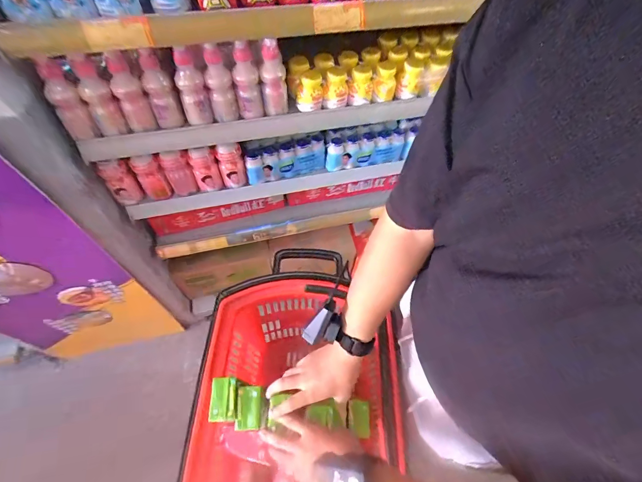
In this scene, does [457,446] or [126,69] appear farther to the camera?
[126,69]

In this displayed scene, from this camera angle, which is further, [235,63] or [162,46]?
[235,63]

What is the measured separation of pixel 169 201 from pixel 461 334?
0.71 meters

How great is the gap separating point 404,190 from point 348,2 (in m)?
0.40

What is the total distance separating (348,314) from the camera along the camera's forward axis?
0.47 meters

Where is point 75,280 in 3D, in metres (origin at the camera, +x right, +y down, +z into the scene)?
(-0.666, 0.107, 0.865)

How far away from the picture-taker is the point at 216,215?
968 millimetres

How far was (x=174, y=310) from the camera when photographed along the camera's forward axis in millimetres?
1161

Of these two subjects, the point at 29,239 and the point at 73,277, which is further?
the point at 73,277

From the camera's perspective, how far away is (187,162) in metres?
0.73

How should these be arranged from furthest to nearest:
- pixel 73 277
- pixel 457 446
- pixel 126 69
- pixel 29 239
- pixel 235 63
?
pixel 73 277 → pixel 29 239 → pixel 235 63 → pixel 126 69 → pixel 457 446

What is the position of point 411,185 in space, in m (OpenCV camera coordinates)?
(0.101, -0.062, 0.356)

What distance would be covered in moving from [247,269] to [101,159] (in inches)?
26.31

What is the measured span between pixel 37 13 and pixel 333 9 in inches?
16.97

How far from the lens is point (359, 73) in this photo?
68.7 cm

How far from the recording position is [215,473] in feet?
1.78

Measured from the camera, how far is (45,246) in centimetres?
72.8

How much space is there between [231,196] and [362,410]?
0.58m

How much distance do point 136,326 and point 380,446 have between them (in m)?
0.97

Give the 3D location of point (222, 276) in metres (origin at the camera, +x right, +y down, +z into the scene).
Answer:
(-0.363, 0.129, 1.174)

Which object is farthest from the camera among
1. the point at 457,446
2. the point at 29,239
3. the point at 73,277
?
the point at 73,277

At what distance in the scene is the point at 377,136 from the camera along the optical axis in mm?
851

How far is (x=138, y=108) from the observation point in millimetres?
589
